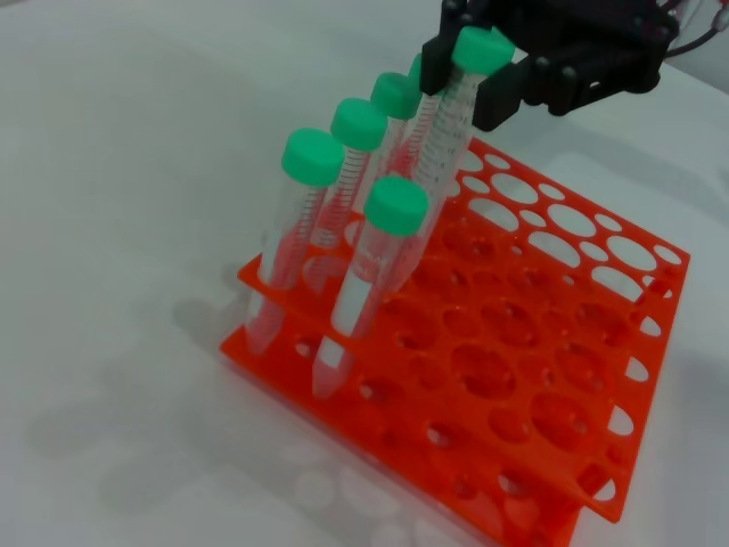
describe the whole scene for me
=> A red rack with round holes sits on a pale surface, holding several clear tubes with green caps along one side. A black gripper reaches in from the top and is at the cap of one of the tubes. Most of the rack's holes are empty.
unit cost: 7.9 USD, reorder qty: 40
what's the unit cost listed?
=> 7.9 USD
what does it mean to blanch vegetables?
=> Boil briefly, then cool in ice water
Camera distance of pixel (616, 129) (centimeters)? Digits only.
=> 63.3
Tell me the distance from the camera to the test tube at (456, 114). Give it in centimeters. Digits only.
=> 27.5
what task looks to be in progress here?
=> A gripper seems to be placing a capped tube into a rack or taking one out.
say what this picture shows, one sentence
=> A black gripper at a green-capped clear tube in a red rack on a light-coloured surface.
